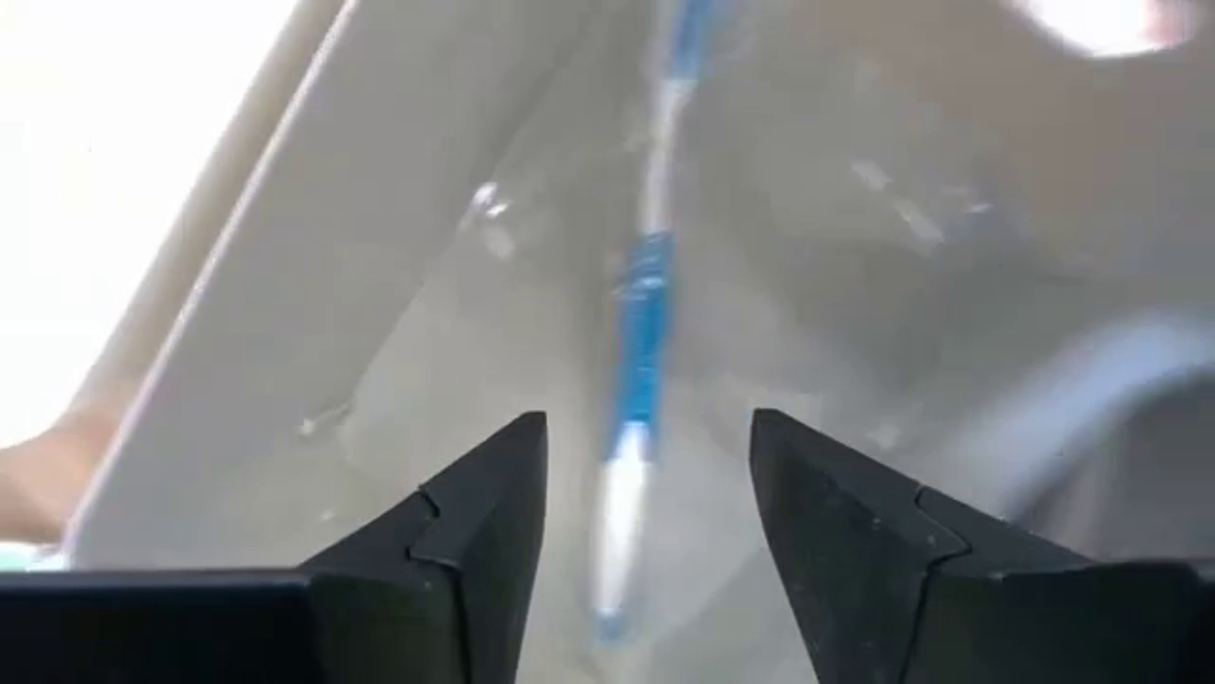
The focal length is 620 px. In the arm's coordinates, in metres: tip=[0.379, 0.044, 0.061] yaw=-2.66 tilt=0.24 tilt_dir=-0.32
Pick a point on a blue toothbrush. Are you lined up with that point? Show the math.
Blue toothbrush: at (644, 306)
Going straight down, the gripper lands at: (681, 363)
Offset right in the image ~ -0.011 m
Offset up in the image ~ 0.015 m
Image right, in the arm's axes = (cos(yaw), sin(yaw)) = (cos(-2.66), sin(-2.66)) = (-0.886, -0.463)
Image up, in the arm's axes = (-sin(yaw), cos(yaw)) = (0.463, -0.886)
Move = offset right * image right + offset up * image up = -0.011 * (-0.886, -0.463) + 0.015 * (0.463, -0.886) = (0.017, -0.008) m
Goal = tip + move = (0.379, 0.044) + (0.017, -0.008) = (0.396, 0.036) m
Length of the move = sqrt(0.017**2 + (-0.008)**2) = 0.019 m
Lined up (within 0.02 m)? 0.019 < 0.02, so yes
